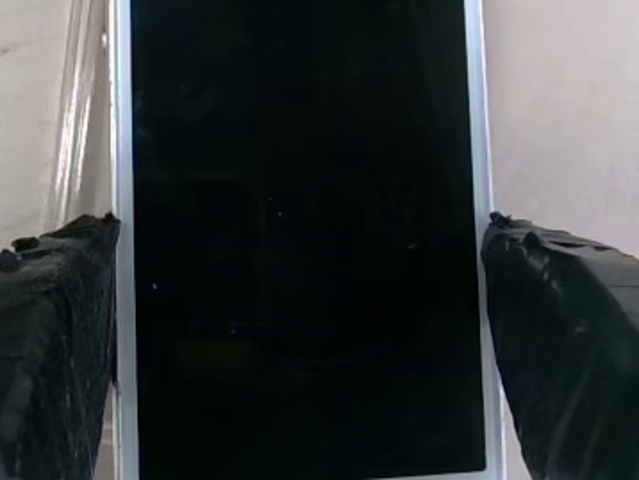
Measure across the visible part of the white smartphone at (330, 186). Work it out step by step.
True size ≈ 5.6 cm
Opposite edges: (113, 191), (489, 183)
Apparent size = √((489 − 113)² + (191 − 183)²) = 376 px
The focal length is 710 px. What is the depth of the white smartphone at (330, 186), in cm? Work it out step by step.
Depth = focal length × true size / apparent size = 710 × 5.6 / 376 = 10.6 cm
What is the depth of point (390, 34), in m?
0.104
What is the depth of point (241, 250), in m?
0.099
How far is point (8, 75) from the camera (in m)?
0.106
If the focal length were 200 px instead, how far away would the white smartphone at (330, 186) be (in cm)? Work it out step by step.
Depth = focal length × true size / apparent size = 200 × 5.6 / 376 = 3.0 cm
